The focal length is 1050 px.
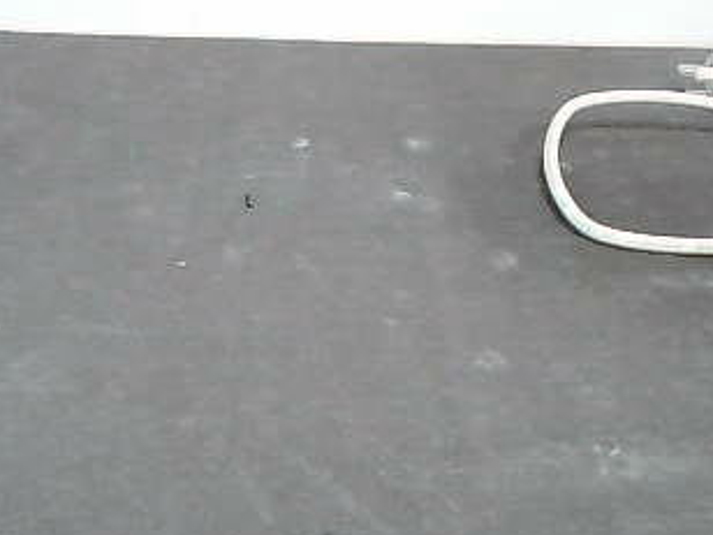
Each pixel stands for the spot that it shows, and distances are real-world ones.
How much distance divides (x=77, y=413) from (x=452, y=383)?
135mm

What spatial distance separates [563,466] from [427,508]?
52 mm

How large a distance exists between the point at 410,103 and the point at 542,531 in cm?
38.8

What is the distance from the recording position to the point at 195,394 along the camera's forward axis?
371mm

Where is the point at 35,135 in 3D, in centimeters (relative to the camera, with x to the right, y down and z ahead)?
(-17.6, -7.2, 58.2)

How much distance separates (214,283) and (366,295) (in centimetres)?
6.5

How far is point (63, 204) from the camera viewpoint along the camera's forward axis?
0.51 metres

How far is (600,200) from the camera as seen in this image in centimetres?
54.2

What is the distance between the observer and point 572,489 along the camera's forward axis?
334 mm

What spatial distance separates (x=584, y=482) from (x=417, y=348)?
0.09m

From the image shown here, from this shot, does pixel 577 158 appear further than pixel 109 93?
No

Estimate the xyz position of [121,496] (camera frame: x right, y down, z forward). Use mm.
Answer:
(-73, 71, 320)

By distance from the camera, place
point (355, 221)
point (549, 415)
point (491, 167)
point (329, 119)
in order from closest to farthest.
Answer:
1. point (549, 415)
2. point (355, 221)
3. point (491, 167)
4. point (329, 119)

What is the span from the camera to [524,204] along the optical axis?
53.1 cm

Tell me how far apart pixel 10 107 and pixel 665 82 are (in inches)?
16.33

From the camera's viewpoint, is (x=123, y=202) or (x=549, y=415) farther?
(x=123, y=202)

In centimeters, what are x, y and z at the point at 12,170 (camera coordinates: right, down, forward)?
(-17.6, -4.9, 54.1)

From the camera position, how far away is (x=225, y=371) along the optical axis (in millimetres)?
386

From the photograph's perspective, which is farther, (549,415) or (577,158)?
(577,158)

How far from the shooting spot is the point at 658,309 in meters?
0.44

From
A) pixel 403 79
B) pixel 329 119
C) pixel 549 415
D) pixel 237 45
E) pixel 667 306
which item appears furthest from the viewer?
pixel 237 45

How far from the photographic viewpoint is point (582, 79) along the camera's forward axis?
2.326 feet

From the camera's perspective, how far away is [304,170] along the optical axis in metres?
0.56
